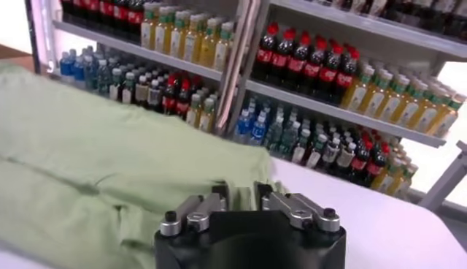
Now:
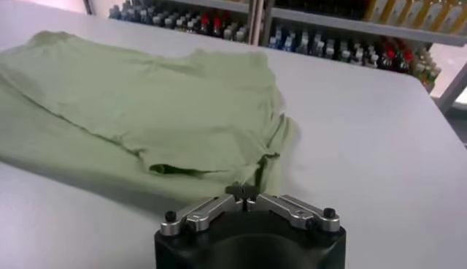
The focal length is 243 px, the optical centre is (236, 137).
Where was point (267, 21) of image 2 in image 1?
[240, 93]
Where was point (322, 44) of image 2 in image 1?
[298, 124]
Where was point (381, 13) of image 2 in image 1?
[360, 103]
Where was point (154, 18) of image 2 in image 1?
[114, 70]
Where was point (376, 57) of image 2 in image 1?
[354, 146]
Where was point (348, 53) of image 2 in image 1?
[325, 138]
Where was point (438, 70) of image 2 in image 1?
[415, 167]
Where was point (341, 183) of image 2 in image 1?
out of view
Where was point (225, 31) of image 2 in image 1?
[194, 96]
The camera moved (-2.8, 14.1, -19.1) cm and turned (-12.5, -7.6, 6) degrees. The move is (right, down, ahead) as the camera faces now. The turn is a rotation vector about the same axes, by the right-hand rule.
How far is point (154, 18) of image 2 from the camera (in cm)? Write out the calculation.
In image 1: (114, 70)
Lens distortion: small
Without the rotation = (114, 70) rotated by (12.5, 7.6, -6) degrees = (135, 27)
Shift in x = 135 − 154 = -19 px
Pixels from centre = 135 − 236 = -101 px
Depth = (focal length × move right − pixels from centre × move ahead) / shift = (243 × (-2.8) − (-101) × (-19.1)) / (-19) = (-680.4 − 1929.1) / (-19) = -2609.5 / (-19) = 137.3 cm
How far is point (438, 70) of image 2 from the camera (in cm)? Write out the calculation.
In image 1: (415, 167)
Lens distortion: small
Without the rotation = (415, 167) rotated by (12.5, 7.6, -6) degrees = (471, 91)
Shift in x = 471 − 438 = 33 px
Pixels from centre = 471 − 236 = 235 px
Depth = (focal length × move right − pixels from centre × move ahead) / shift = (243 × (-2.8) − 235 × (-19.1)) / 33 = (-680.4 − (-4488.5)) / 33 = 3808.1 / 33 = 115.4 cm
